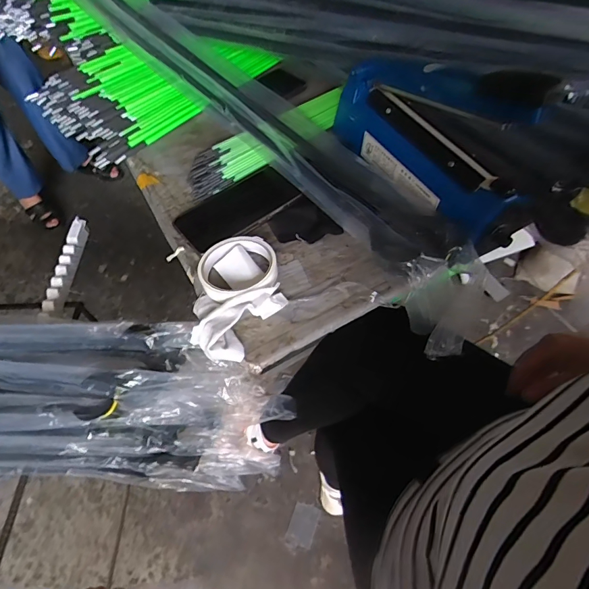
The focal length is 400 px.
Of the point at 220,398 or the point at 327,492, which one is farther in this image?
the point at 327,492

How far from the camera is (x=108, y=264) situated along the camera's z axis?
56.45 inches

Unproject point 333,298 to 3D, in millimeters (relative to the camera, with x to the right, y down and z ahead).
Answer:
(43, 5, 436)

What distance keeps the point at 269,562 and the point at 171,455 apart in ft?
1.769

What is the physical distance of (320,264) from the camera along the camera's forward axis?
465 mm

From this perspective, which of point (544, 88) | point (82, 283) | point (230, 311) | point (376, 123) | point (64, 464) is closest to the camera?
point (544, 88)

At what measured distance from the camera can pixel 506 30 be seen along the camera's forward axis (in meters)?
0.468

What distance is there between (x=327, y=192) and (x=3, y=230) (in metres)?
1.507

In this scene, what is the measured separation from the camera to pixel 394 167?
0.497m

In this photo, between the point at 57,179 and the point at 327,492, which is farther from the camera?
the point at 57,179

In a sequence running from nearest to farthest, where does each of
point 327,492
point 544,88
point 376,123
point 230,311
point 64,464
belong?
1. point 544,88
2. point 230,311
3. point 376,123
4. point 64,464
5. point 327,492

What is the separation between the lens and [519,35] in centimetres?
46.1

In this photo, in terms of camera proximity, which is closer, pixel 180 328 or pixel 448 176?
pixel 448 176

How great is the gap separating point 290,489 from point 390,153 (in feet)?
2.889

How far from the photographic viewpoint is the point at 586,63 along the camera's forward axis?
0.431 metres

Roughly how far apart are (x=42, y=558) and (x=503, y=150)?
1.296 m

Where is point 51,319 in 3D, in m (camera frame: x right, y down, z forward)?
(-0.438, 0.046, 0.713)

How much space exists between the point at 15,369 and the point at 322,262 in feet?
1.701

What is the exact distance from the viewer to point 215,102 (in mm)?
576

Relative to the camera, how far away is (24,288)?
1.370 meters

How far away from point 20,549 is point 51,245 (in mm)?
959

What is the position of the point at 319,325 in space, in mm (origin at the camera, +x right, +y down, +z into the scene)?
(27, 33, 421)

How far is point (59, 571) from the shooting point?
0.971m
